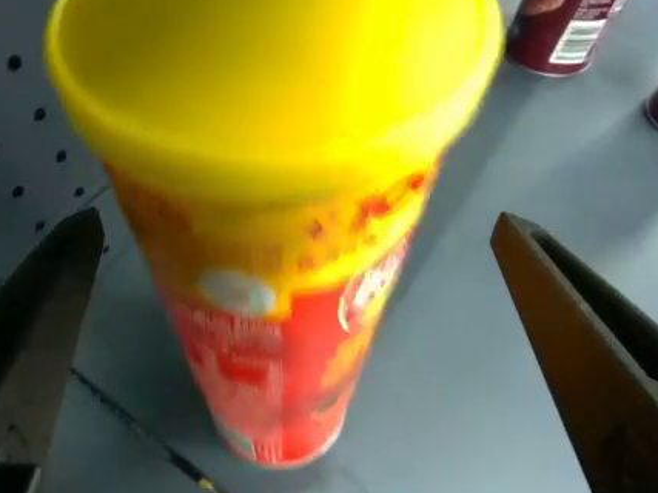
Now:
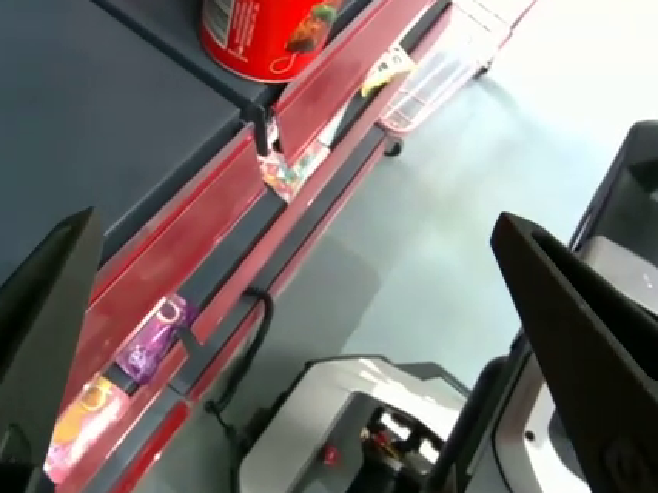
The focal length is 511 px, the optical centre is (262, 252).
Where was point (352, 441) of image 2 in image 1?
out of view
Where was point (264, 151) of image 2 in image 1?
out of view
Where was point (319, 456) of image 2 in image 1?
out of view
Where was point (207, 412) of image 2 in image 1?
out of view
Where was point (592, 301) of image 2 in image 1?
on the gripper
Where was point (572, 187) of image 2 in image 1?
out of view
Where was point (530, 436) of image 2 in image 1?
out of view
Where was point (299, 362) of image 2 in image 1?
out of view
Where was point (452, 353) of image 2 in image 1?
out of view
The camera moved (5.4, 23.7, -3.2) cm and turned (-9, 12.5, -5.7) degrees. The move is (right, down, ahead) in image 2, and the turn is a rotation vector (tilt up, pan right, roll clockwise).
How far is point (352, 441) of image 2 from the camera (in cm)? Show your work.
In image 1: out of view, so can't triangulate
Depth: about 93.0 cm
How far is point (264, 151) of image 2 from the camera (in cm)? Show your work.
In image 1: out of view, so can't triangulate
Depth: about 26.5 cm
